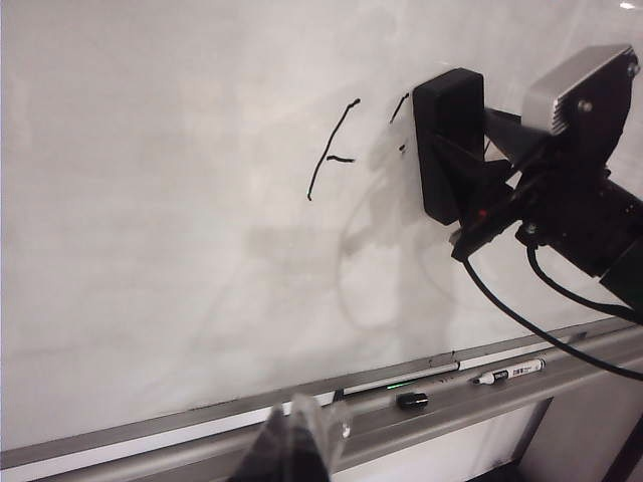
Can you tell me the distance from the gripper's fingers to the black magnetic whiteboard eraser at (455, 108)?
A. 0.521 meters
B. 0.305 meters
B
